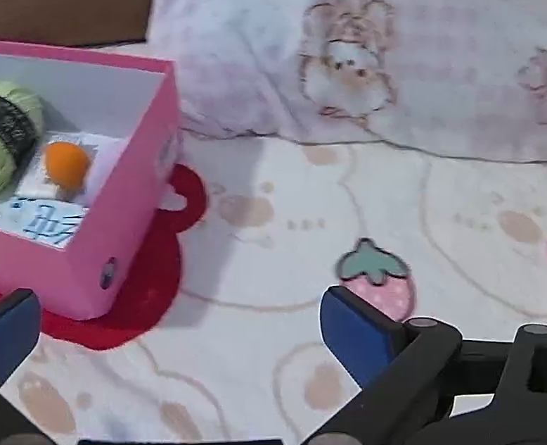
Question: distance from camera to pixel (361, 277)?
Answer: It's 43.4 cm away.

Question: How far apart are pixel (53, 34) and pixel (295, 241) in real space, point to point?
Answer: Close to 39.2 cm.

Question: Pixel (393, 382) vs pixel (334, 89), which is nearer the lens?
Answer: Looks like pixel (393, 382).

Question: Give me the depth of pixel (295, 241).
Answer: Close to 45.4 cm.

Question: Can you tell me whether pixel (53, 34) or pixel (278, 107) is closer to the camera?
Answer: Pixel (278, 107).

